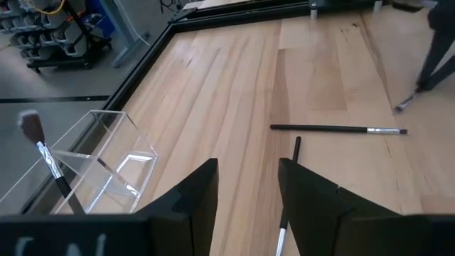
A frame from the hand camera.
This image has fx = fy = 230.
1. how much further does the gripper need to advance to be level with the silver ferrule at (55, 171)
9.3 cm
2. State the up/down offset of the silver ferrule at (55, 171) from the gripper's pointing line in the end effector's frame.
5.6 cm down
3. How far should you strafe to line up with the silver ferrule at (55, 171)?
17.5 cm left
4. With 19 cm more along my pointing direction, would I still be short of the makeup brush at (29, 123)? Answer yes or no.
no
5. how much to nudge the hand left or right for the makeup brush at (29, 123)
19.9 cm left
